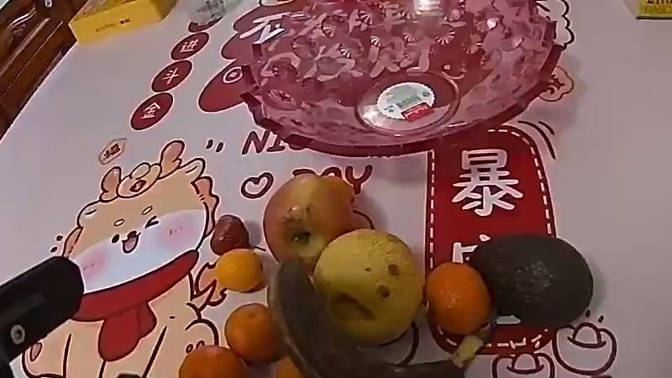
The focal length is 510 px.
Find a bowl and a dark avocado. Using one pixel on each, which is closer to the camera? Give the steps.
Bowl: pixel (393, 64), depth ≈ 51.4 cm
Dark avocado: pixel (538, 280), depth ≈ 28.7 cm
Depths: 28.7 < 51.4
Closer to the camera: dark avocado
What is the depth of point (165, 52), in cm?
64.5
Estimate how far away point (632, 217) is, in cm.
35.3
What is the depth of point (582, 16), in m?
0.516
